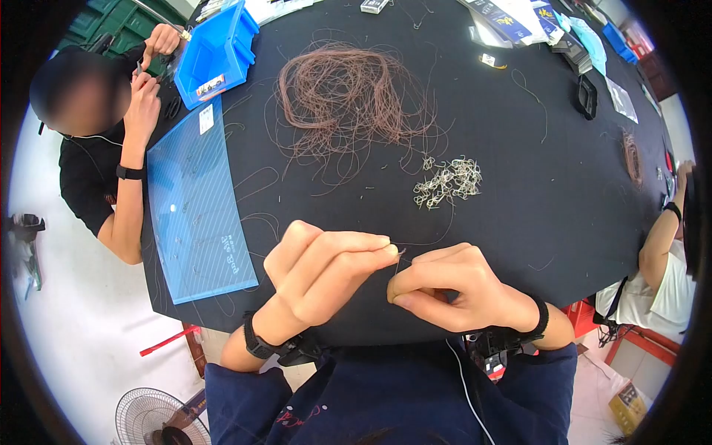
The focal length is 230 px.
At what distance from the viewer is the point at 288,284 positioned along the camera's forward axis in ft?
0.449

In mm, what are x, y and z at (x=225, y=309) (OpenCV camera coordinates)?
(-198, 131, 287)

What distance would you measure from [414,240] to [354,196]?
87 mm

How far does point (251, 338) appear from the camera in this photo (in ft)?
0.698

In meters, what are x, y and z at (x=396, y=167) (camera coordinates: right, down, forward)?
(0.047, -0.065, 0.256)

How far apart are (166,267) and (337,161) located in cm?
35.3

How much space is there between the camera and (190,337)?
101.0 centimetres

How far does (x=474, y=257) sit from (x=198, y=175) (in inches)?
14.81

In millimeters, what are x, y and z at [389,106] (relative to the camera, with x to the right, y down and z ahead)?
(43, -146, 252)

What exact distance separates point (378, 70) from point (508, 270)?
31.8 centimetres

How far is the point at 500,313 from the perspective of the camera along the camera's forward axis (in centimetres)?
15.7

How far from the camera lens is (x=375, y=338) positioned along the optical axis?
0.873 ft

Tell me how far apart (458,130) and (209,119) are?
0.375 meters

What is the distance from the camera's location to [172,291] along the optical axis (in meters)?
0.299

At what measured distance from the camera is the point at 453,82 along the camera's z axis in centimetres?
24.3

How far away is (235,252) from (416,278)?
25.1 cm

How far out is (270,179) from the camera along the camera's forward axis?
275 millimetres

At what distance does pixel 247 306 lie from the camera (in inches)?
11.15
